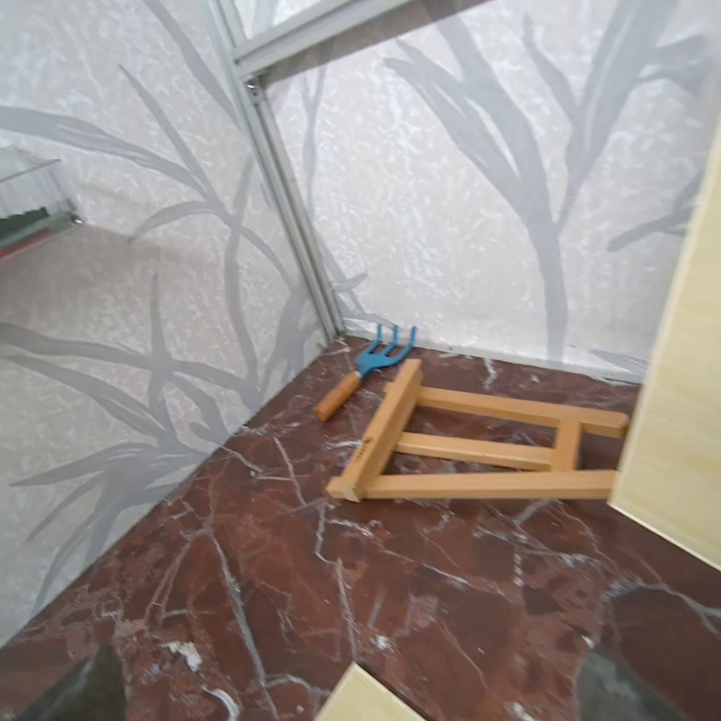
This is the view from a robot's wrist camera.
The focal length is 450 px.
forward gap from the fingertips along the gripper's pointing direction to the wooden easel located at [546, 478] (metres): 0.267
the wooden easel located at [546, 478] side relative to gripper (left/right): right
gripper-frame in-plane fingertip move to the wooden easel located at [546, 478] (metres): right 0.172, down 0.141
